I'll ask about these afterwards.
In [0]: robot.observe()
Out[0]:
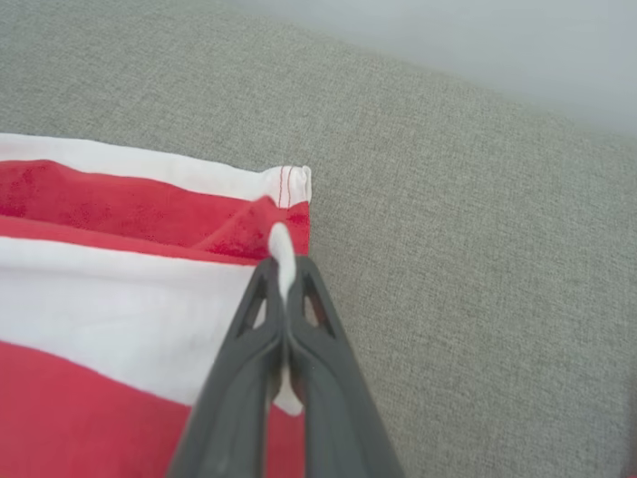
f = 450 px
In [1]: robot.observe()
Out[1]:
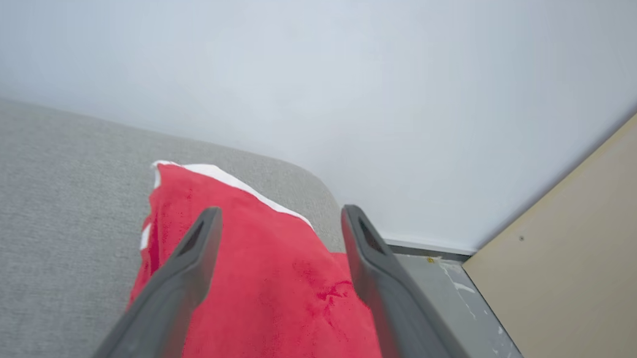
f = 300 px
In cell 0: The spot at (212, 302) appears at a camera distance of 16.1 cm.
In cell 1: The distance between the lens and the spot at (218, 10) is 45.0 cm.
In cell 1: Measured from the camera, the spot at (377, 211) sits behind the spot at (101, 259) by 62.4 cm.
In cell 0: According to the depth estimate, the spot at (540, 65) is 43.9 cm from the camera.
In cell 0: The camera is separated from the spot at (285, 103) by 26.0 cm.
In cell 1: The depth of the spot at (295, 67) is 53.1 cm.
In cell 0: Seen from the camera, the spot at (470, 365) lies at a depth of 19.5 cm.
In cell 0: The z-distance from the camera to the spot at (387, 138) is 25.6 cm.
